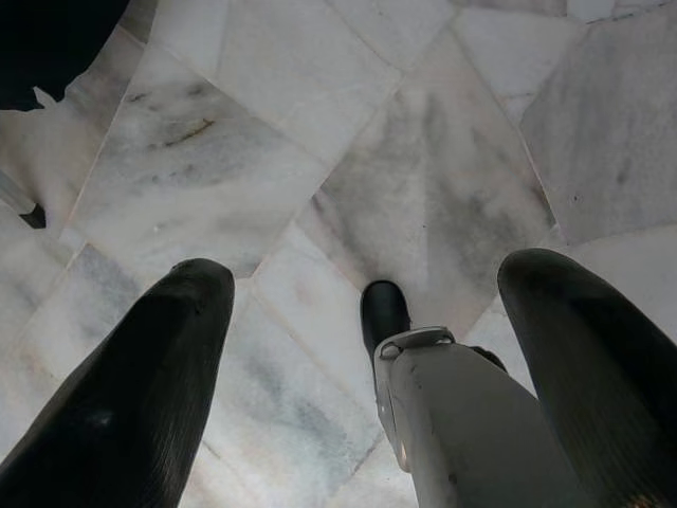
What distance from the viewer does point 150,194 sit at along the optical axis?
0.643 metres

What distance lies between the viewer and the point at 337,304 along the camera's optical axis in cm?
63.4

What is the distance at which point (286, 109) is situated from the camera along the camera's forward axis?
635mm

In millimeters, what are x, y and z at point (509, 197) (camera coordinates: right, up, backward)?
(243, 79, -630)

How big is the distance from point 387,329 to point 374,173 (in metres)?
0.229

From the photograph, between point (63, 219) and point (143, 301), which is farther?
point (63, 219)

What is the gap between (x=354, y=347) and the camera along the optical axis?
0.632 meters

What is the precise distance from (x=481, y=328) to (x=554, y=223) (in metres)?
0.188

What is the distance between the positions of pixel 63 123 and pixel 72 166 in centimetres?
6.5

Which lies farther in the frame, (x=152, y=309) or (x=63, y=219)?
(x=63, y=219)

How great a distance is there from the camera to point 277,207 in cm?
63.8

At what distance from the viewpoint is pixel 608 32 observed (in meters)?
0.623

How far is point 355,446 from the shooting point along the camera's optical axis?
62.9 centimetres

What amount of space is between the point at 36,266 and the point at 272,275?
0.365 m

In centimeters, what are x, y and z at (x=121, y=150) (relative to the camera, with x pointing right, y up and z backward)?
(-33.8, 15.1, -64.3)

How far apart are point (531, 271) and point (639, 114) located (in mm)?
695

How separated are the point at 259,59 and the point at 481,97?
1.090 ft

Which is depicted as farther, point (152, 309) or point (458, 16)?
point (458, 16)

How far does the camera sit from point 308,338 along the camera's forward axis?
2.079ft

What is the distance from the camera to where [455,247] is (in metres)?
0.632

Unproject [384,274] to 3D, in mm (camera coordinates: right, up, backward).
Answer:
(59, -35, -634)
